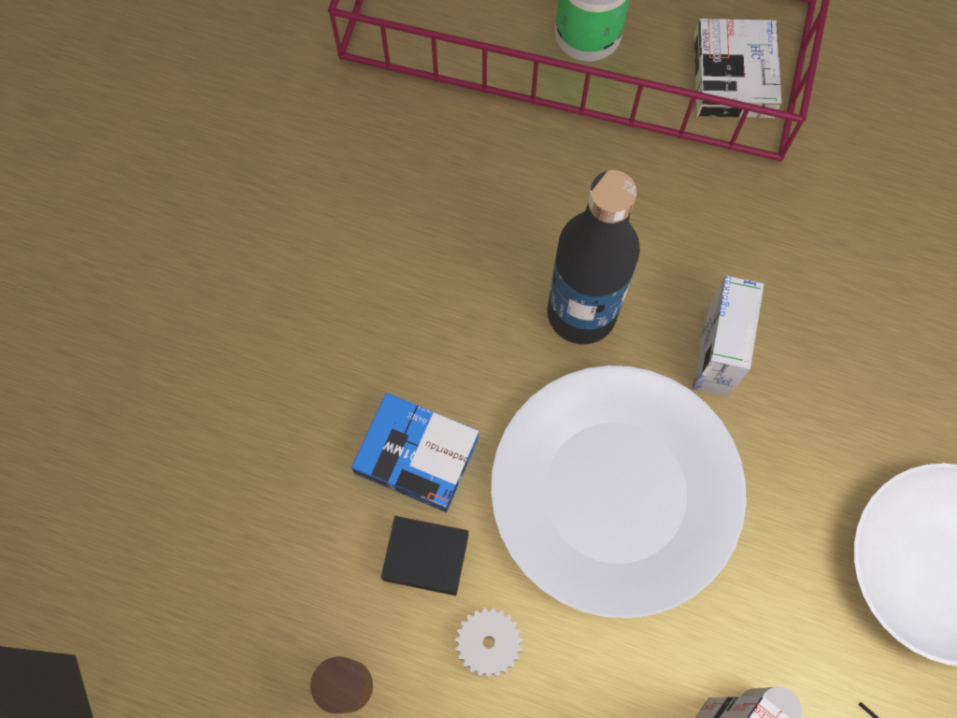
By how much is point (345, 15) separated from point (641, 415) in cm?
42.1

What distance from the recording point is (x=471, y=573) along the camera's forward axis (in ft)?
2.872

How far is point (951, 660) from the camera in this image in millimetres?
821

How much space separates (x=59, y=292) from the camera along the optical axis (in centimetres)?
94.6

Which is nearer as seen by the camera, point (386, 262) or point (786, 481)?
point (786, 481)

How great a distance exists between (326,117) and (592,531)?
43.7 centimetres

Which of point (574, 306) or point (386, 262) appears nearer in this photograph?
point (574, 306)

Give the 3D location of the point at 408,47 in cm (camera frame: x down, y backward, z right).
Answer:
(-28.7, -101.7, -6.4)

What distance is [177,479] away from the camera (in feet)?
2.947

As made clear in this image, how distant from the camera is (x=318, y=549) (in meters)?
0.881

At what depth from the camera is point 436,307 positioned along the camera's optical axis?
37.08 inches

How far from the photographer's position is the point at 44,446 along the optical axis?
2.974ft

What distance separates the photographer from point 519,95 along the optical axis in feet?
3.261

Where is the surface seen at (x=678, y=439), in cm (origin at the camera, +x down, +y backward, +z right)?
(6.6, -89.9, 16.3)

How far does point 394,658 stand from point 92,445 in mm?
303

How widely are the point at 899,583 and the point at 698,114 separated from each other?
43.5 cm

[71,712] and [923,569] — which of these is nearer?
[71,712]
